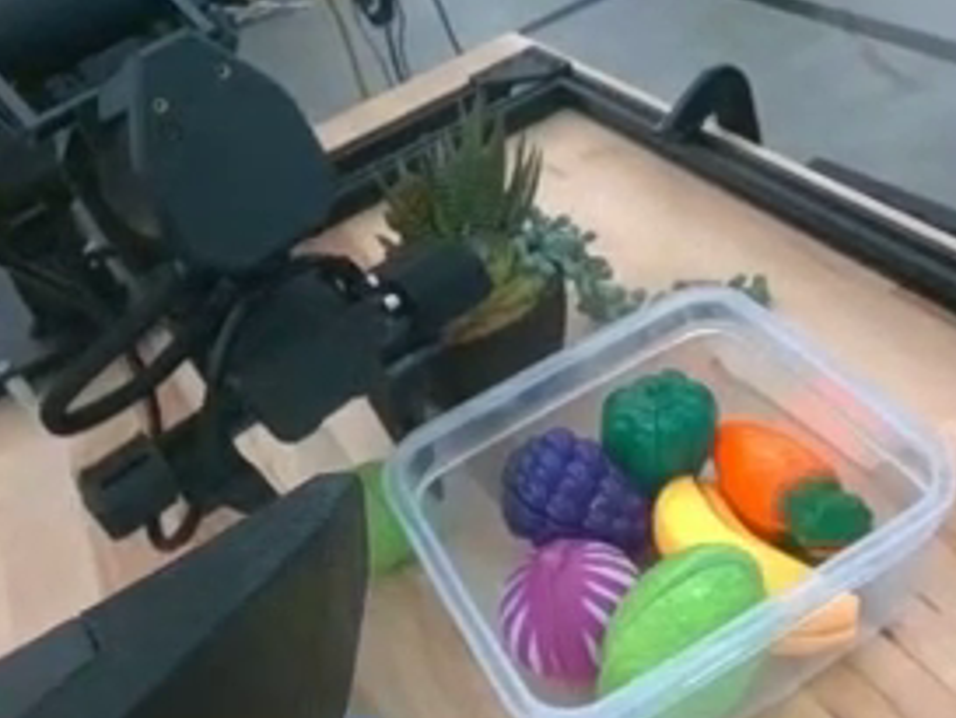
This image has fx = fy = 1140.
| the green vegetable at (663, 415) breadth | 5 centimetres |
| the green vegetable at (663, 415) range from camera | 46 centimetres |
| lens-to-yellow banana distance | 43 centimetres |
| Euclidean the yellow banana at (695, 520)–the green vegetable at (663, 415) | 5 centimetres |
